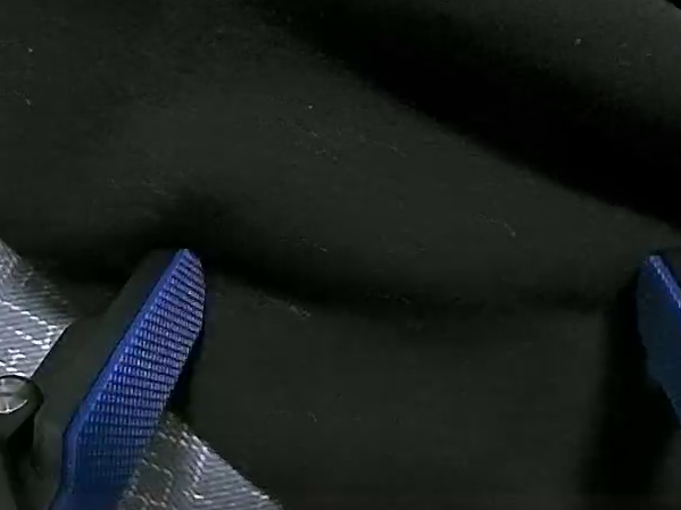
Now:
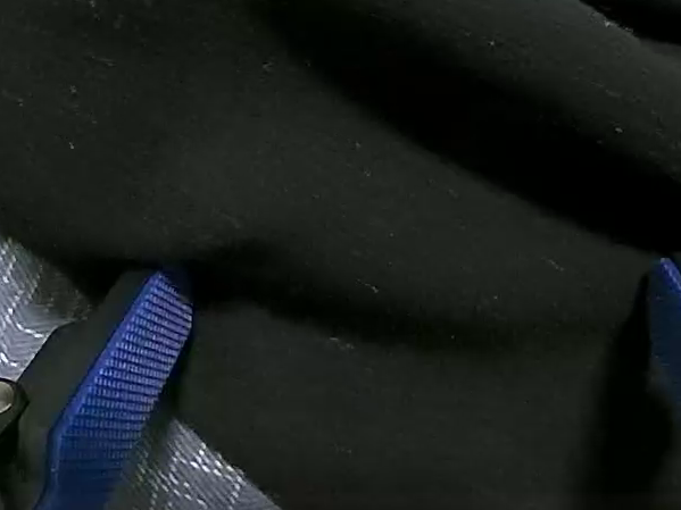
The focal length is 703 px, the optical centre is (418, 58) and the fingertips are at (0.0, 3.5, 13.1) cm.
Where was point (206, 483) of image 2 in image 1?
[177, 455]
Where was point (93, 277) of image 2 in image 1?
[71, 251]
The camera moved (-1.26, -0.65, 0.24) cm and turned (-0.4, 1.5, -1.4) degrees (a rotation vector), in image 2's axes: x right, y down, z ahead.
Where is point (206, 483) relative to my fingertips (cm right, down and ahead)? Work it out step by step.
Match in image 1: (177, 455)
Lens distortion: too large to triangulate
Depth ≈ 11.6 cm
Right of the camera ≈ -4.2 cm
Down from the camera ≈ 8.4 cm
From the fingertips = (right, down, depth) - fingertips = (-4.2, 8.4, 11.6) - (0.0, 3.5, 13.1) = (-4.2, 4.9, -1.5) cm
Between the fingers? no
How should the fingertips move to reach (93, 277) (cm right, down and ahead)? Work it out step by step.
Match in image 1: (71, 251)
Lens distortion: too large to triangulate
Depth ≈ 11.7 cm
Right of the camera ≈ -6.1 cm
Down from the camera ≈ 4.1 cm
From the fingertips = (right, down, depth) - fingertips = (-6.1, 4.1, 11.7) - (0.0, 3.5, 13.1) = (-6.1, 0.6, -1.4) cm
Between the fingers? no
